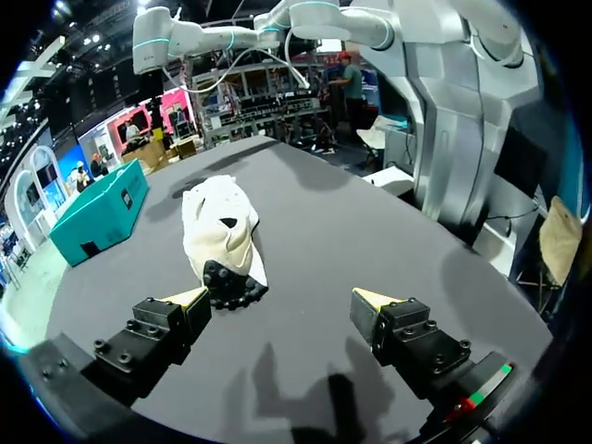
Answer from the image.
1. Is the shoe at pixel 223,232 nearer the camera than the spot at pixel 453,194 is? Answer yes or no.
Yes.
2. Which is more close to camera, the spot at pixel 344,298 or the spot at pixel 206,82?
spot at pixel 344,298
3. Can you see whether the spot at pixel 203,69 or the spot at pixel 255,299 is farther from the camera?
spot at pixel 203,69
4. Estimate the camera's range to the spot at pixel 302,104. Answer in inches. Number only.
96.6
